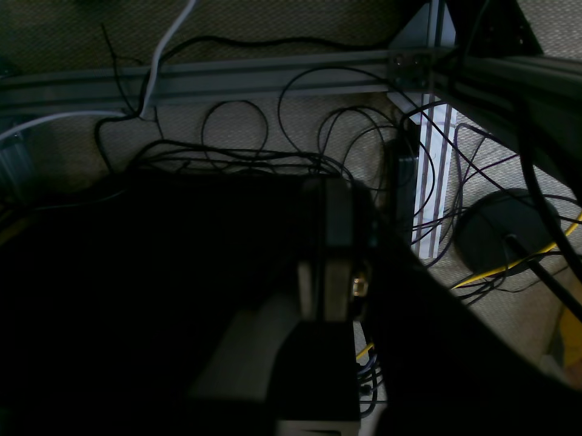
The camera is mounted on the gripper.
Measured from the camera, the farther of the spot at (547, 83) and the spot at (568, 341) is the spot at (568, 341).
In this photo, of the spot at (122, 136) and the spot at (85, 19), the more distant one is the spot at (122, 136).
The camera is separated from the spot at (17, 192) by 28.4 inches.
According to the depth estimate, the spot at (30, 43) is 24.8 inches from the camera.
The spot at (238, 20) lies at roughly 22.1 inches from the camera.
